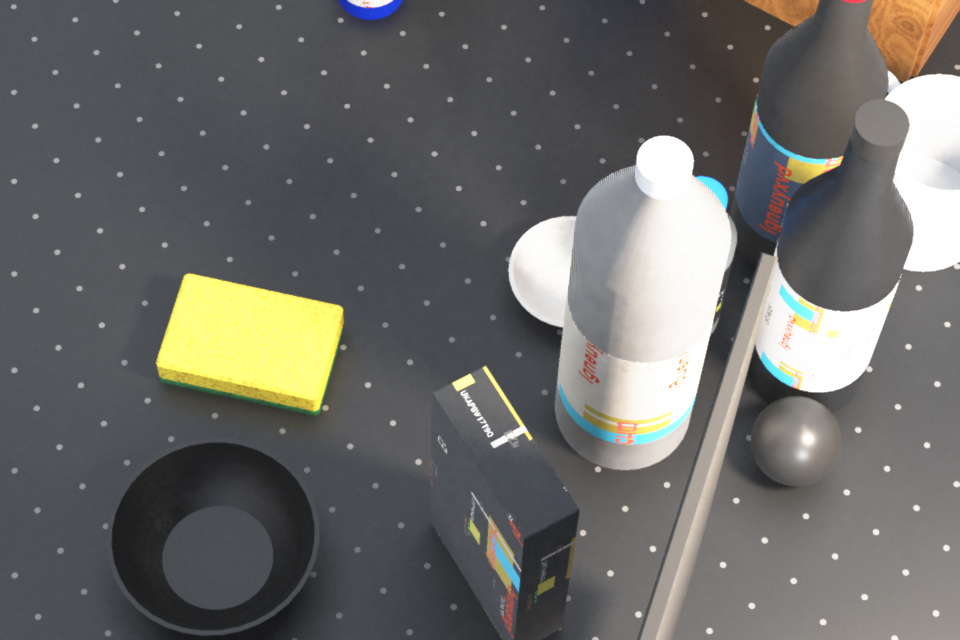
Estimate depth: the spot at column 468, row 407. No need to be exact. Approx. 1.4 meters.
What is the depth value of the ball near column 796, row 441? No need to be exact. Approx. 1.5 meters.
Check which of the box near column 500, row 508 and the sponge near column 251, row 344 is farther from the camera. The sponge.
